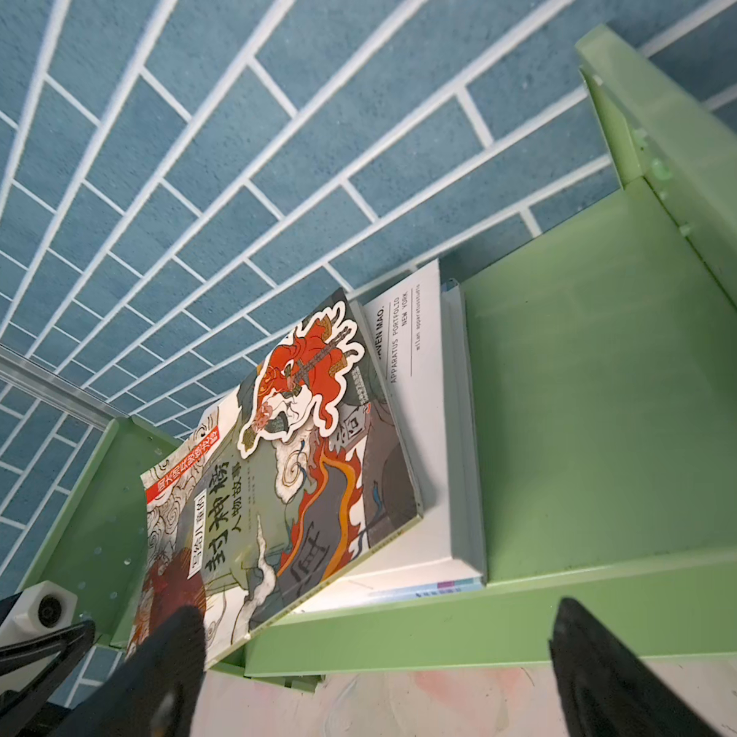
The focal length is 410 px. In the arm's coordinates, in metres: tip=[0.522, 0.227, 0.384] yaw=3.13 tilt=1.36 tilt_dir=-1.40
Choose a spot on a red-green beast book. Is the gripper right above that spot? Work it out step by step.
Red-green beast book: pixel (294, 459)
Going straight down, the gripper lands at: (538, 704)
Error right in the image ≈ -0.096 m
Error up in the image ≈ 0.116 m
Image right, in the arm's axes = (cos(yaw), sin(yaw)) = (cos(3.13), sin(3.13)) = (-1.000, 0.012)
Image up, in the arm's axes = (-sin(yaw), cos(yaw)) = (-0.012, -1.000)
Move = error right × image right + error up × image up = -0.096 × (-1.000, 0.012) + 0.116 × (-0.012, -1.000) = (0.095, -0.117) m
Goal = tip + move = (0.522, 0.227) + (0.095, -0.117) = (0.617, 0.110) m
Distance to move = √(0.095² + (-0.117)²) = 0.151 m
Lined up (within 0.02 m)? 0.151 ≥ 0.02, so no
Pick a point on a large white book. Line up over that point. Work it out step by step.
Large white book: pixel (428, 446)
Going straight down, the gripper lands at: (538, 704)
Error right in the image ≈ -0.010 m
Error up in the image ≈ 0.086 m
Image right, in the arm's axes = (cos(yaw), sin(yaw)) = (cos(3.13), sin(3.13)) = (-1.000, 0.012)
Image up, in the arm's axes = (-sin(yaw), cos(yaw)) = (-0.012, -1.000)
Move = error right × image right + error up × image up = -0.010 × (-1.000, 0.012) + 0.086 × (-0.012, -1.000) = (0.009, -0.086) m
Goal = tip + move = (0.522, 0.227) + (0.009, -0.086) = (0.531, 0.141) m
Distance to move = √(0.009² + (-0.086)²) = 0.086 m
Lined up before the move (within 0.02 m)? 0.086 ≥ 0.02, so no
